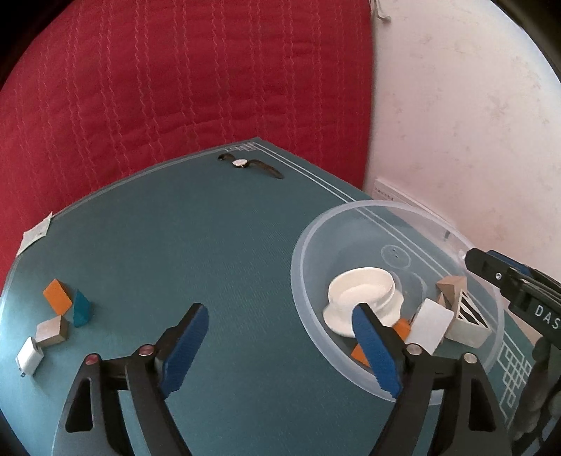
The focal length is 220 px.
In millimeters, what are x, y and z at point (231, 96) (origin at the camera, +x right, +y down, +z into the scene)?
(-131, -395, 459)

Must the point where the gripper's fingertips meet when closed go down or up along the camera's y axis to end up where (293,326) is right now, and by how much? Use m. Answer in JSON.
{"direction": "down", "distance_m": 0.030}

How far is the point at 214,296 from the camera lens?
0.616ft

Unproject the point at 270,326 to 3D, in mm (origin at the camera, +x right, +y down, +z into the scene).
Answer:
(-9, 65, 166)

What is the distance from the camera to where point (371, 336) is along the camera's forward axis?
8.4cm

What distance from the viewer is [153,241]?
24.5 cm

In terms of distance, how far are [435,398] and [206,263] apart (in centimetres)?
23.2

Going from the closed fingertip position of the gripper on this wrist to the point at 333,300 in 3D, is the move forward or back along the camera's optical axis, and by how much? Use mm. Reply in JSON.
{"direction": "forward", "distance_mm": 22}

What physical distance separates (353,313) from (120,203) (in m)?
0.429

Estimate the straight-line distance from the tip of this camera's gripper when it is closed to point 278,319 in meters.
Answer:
0.048

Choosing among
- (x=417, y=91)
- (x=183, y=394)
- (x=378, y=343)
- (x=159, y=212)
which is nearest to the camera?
(x=378, y=343)

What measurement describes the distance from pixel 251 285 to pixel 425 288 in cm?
17.9

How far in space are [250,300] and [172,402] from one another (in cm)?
11.1

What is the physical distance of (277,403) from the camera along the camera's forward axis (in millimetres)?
120

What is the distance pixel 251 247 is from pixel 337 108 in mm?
654

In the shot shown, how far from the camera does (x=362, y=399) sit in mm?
118

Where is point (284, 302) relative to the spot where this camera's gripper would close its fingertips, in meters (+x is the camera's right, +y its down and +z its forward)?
(0.002, 0.014, 0.052)

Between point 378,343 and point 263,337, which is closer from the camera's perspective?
point 378,343

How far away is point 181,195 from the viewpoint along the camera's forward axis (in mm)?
330

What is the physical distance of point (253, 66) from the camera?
425 mm

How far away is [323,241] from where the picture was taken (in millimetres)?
208

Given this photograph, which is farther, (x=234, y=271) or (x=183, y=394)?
(x=234, y=271)

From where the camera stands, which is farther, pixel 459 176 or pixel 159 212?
pixel 459 176

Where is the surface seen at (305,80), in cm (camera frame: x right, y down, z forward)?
(7.2, -50.4, 51.1)

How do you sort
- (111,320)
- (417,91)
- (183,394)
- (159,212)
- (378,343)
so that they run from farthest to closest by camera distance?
(417,91)
(159,212)
(111,320)
(183,394)
(378,343)

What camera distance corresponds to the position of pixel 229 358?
145 millimetres

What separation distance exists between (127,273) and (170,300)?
8.0cm
